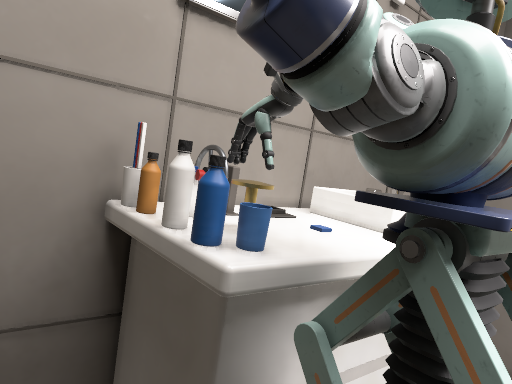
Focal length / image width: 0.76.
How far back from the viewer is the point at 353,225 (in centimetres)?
130.1

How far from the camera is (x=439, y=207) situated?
0.44 meters

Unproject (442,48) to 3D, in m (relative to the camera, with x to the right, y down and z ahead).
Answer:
(0.212, -0.163, 0.444)

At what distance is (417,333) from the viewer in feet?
1.75

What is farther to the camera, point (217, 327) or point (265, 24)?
point (217, 327)

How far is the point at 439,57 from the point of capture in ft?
1.45

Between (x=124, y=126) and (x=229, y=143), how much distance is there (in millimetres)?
354

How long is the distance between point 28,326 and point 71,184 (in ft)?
1.24

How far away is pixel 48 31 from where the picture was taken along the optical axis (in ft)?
3.00

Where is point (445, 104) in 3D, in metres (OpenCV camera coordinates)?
(0.211, -0.097, 0.434)

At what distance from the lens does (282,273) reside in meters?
0.71

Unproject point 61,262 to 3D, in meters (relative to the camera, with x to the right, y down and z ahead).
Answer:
(-0.509, 0.185, 1.021)

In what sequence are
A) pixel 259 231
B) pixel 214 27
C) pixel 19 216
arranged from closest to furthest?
1. pixel 259 231
2. pixel 19 216
3. pixel 214 27

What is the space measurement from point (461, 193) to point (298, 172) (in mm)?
1012

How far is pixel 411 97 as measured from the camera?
1.259 feet

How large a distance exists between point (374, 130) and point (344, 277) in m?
0.46

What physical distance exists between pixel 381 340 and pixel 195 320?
0.64m

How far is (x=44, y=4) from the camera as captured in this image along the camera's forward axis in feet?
2.96

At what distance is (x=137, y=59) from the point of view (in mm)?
1056

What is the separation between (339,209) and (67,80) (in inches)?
35.97

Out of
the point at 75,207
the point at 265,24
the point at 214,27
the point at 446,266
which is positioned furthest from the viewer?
the point at 214,27

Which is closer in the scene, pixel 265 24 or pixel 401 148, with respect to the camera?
pixel 265 24

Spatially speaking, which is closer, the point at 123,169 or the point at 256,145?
the point at 123,169
